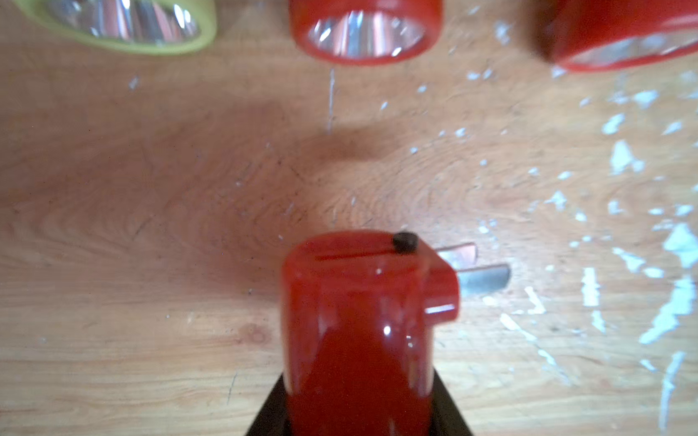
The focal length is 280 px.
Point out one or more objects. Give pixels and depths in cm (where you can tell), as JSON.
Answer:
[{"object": "white flecks", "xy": [685, 252], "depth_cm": 13.0}, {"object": "red flashlight", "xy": [356, 329]}, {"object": "plug", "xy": [443, 290], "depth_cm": 6.4}, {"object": "table", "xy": [84, 235], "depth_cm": 12.1}, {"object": "yellow-rimmed flashlight", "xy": [115, 18]}]

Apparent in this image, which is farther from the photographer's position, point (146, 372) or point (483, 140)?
point (146, 372)

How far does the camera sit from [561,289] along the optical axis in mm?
133

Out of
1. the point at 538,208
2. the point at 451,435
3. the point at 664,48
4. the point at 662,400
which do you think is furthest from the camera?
the point at 662,400

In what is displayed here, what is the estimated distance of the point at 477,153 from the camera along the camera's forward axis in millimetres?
117

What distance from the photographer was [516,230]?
125mm

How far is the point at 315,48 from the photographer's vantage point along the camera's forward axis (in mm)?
92

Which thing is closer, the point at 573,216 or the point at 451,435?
the point at 451,435

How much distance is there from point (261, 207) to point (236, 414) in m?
0.10

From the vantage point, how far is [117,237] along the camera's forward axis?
12.2 centimetres

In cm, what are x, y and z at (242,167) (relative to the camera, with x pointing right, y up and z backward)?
(-4.3, 2.0, -11.6)

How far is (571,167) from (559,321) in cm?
7.3

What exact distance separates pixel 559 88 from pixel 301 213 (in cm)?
11.8

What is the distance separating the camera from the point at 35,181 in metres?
0.12

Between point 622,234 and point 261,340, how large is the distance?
177 millimetres

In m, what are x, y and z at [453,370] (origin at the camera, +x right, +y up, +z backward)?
(0.054, -0.073, -0.142)

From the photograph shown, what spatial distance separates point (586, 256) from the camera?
12.9 centimetres

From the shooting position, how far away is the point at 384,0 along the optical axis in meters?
0.07
